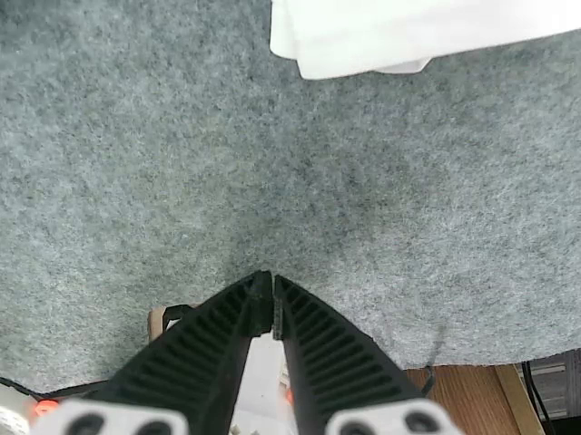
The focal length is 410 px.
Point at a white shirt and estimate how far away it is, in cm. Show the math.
Position in the image: (408, 31)
Edges: (270, 39), (526, 39)
Span in pixels = 526 - 270 = 256 px
Physical span ≈ 8.4 cm
Distance = focal length · physical span / span in pixels = 410 · 8.4 / 256 = 13.5 cm
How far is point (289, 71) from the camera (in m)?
0.163
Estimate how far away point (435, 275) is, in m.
0.212
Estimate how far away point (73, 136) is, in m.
0.186
